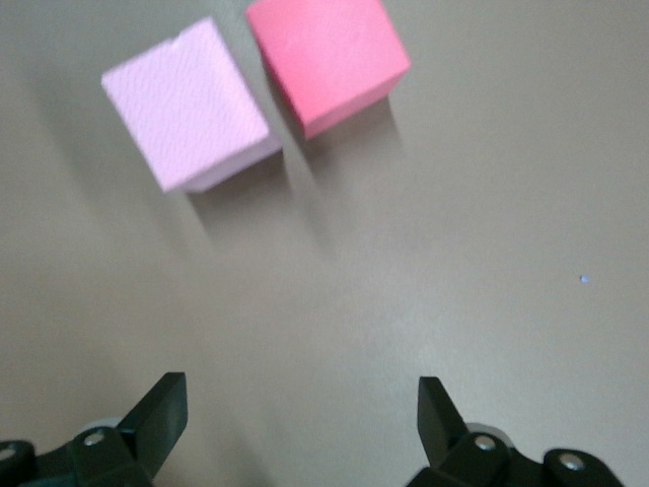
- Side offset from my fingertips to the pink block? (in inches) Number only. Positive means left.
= 2
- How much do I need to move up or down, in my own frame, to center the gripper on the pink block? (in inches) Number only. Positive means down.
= -5
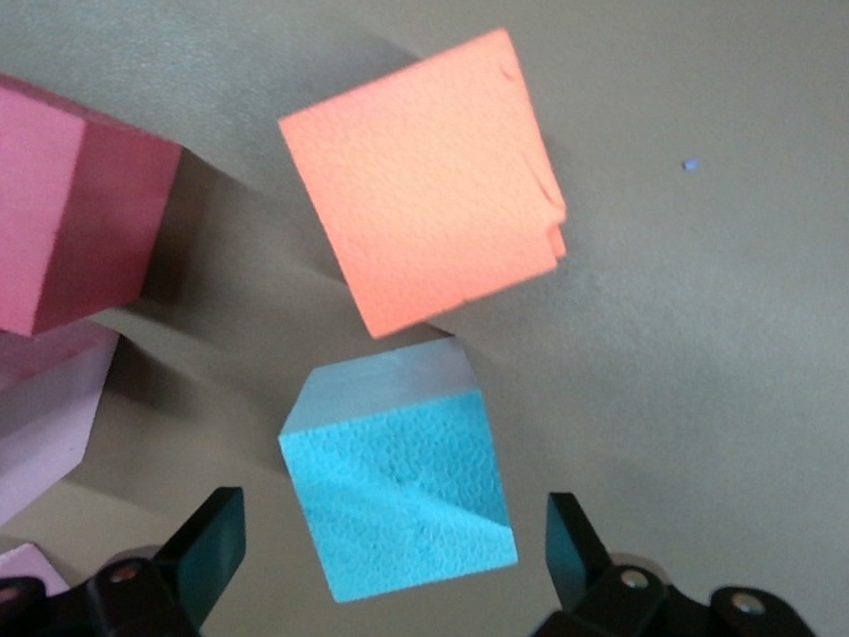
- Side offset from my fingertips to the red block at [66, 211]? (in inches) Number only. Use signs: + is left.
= 3
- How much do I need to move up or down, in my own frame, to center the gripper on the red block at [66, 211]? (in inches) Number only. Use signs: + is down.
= -4
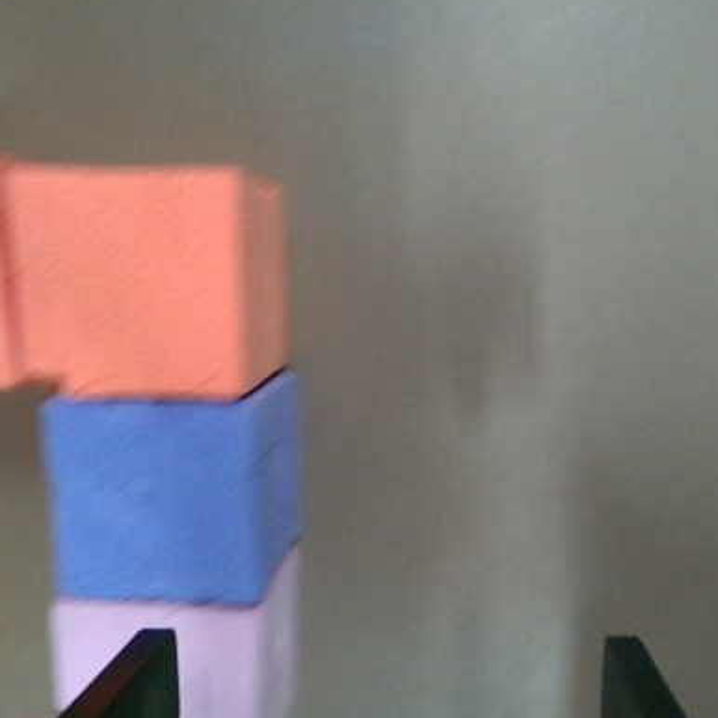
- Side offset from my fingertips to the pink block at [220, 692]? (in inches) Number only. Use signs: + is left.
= 2
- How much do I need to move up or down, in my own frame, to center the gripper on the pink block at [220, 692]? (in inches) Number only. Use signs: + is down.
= 1
